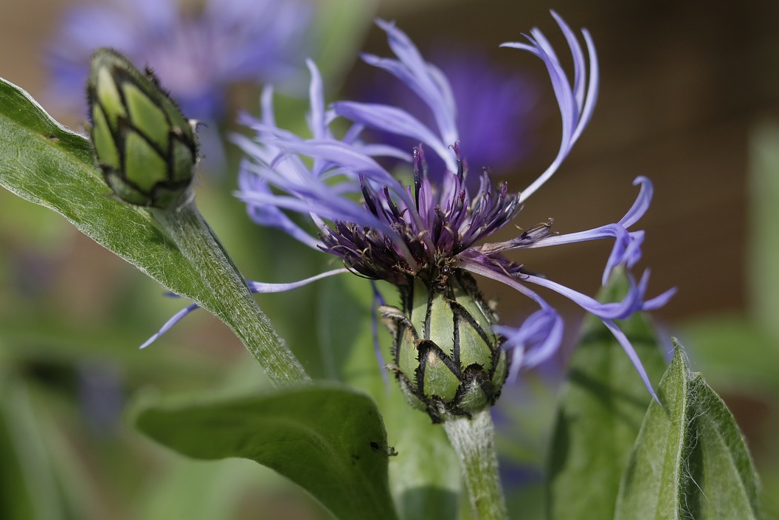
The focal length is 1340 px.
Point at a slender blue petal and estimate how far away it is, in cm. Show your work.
Pixel: (564, 91)
Opposite edges: (545, 182), (566, 24)
Span in the image = √((566 − 545)² + (182 − 24)²) = 159 px
Actual span ≈ 1.9 cm
Distance = focal length × actual span ÷ span in the image = 1340 × 1.9 ÷ 159 = 16.0 cm
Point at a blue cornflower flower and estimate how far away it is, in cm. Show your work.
Pixel: (437, 225)
Opposite edges: (264, 97), (653, 391)
Span in the image = √((653 − 264)² + (391 − 97)²) = 488 px
Actual span ≈ 5.7 cm
Distance = focal length × actual span ÷ span in the image = 1340 × 5.7 ÷ 488 = 15.7 cm
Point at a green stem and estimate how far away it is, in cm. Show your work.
Pixel: (229, 293)
Opposite edges: (163, 210), (293, 382)
Span in the image = √((293 − 163)² + (382 − 210)²) = 216 px
Actual span ≈ 2.4 cm
Distance = focal length × actual span ÷ span in the image = 1340 × 2.4 ÷ 216 = 14.9 cm
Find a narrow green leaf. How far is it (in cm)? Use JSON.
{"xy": [598, 419], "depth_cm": 17.5}
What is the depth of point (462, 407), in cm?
15.1
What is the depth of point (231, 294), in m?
0.15
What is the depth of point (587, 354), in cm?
17.5
